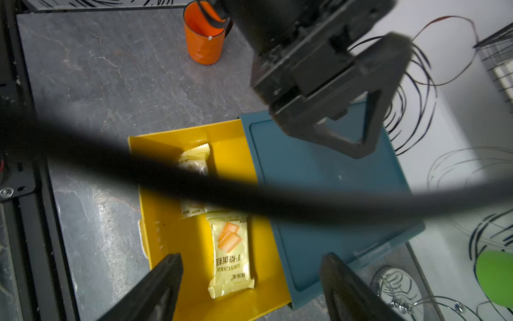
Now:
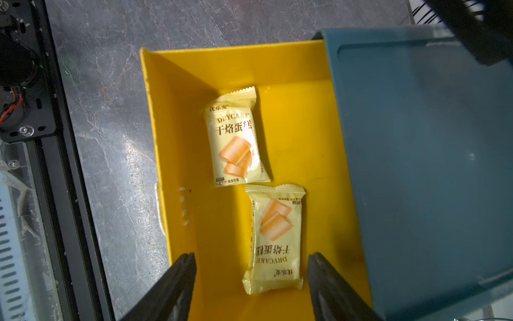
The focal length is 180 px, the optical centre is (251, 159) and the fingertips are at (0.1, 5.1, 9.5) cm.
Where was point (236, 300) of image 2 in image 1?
[203, 306]
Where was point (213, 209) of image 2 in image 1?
[182, 236]
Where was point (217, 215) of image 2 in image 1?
[186, 240]
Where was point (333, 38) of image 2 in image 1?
[246, 119]
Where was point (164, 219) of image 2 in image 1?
[147, 244]
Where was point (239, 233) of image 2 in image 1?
[203, 252]
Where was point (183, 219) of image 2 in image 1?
[159, 244]
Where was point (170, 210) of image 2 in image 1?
[150, 238]
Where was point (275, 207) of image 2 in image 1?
[228, 227]
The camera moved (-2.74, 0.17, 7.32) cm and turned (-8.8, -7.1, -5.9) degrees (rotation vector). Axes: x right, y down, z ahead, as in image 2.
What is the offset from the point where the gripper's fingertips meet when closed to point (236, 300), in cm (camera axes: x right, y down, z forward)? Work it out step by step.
Match in image 1: (203, 306)
Lens distortion: small
With the camera's turn undone = (203, 306) rotated by (8.8, 7.1, 5.9) degrees = (218, 258)
Parallax in y = 258 − 300 = -42 px
Pixels from centre = 258 − 159 = 99 px
Depth = (focal length × move down − pixels from centre × move ahead) ÷ parallax = (180 × 0.17 − 99 × 7.32) ÷ (-42) = (30.6 − 724.68) ÷ (-42) = -694.08 ÷ (-42) = 16.5 cm
Right of the camera ≈ -1.4 cm
Down from the camera ≈ 12.1 cm
From the fingertips = (right, down, depth) − fingertips = (-1.4, 12.1, 16.5) − (0.1, 5.1, 9.5) = (-1.5, 7.0, 7.0) cm
Between the fingers? no
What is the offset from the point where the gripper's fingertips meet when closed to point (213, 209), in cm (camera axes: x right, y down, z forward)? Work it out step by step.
Match in image 1: (182, 236)
Lens distortion: small, but non-square pixels can throw off triangulation
Depth ≈ 16.2 cm
Right of the camera ≈ -3.4 cm
Down from the camera ≈ 4.2 cm
From the fingertips = (right, down, depth) − fingertips = (-3.4, 4.2, 16.2) − (0.1, 5.1, 9.5) = (-3.5, -0.9, 6.7) cm
Between the fingers? no
